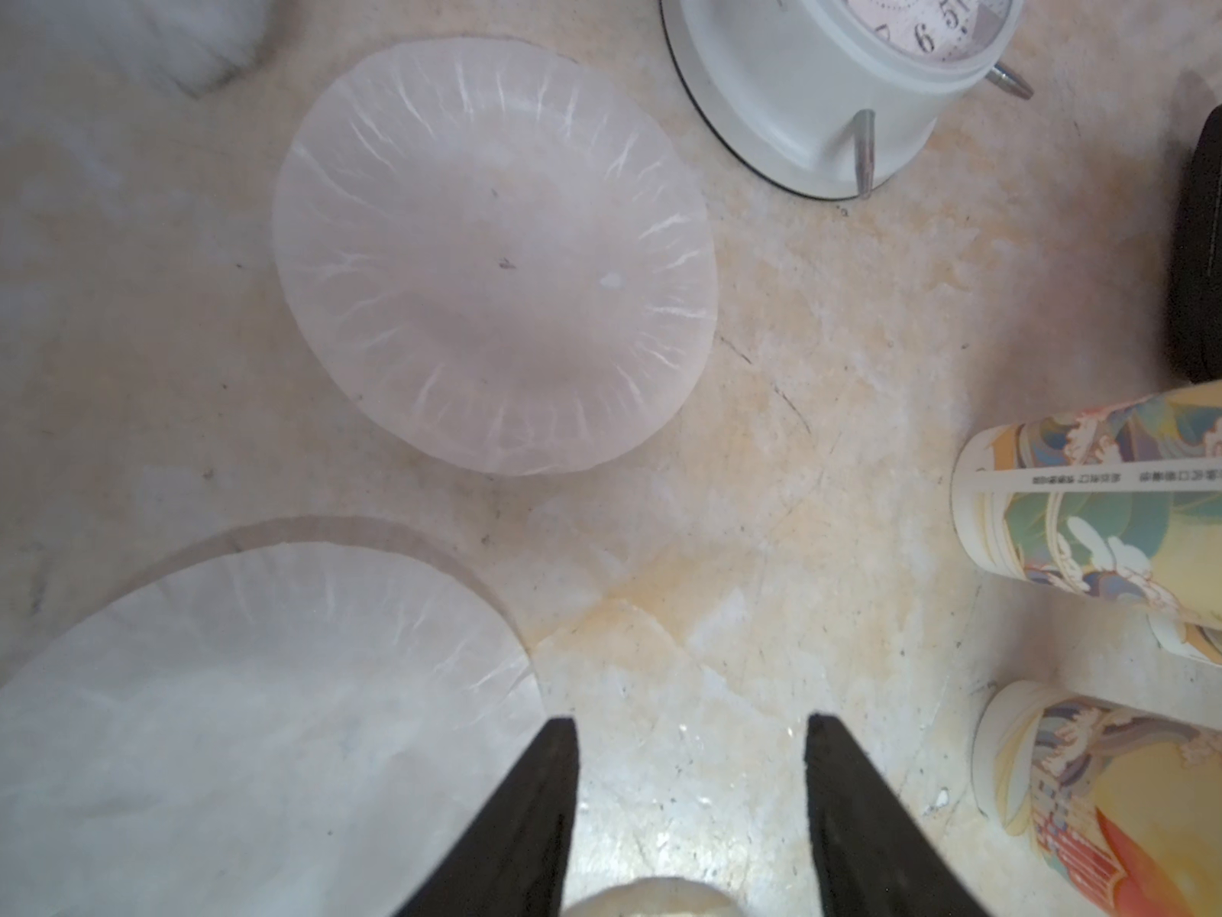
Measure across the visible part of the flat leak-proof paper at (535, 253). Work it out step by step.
Actual size: about 12.1 cm
Opposite edges: (275, 264), (716, 247)
Size in the image = sqrt((716 - 275)^2 + (264 - 247)^2) = 441 px
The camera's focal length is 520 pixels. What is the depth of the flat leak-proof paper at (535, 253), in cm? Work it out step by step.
Depth = focal length * actual size / size in the image = 520 * 12.1 / 441 = 14.3 cm
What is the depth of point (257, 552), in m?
0.122
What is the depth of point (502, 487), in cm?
15.0
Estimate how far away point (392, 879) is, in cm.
13.2
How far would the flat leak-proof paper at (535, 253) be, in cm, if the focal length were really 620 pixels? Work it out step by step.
Depth = focal length * actual size / size in the image = 620 * 12.1 / 441 = 17.0 cm
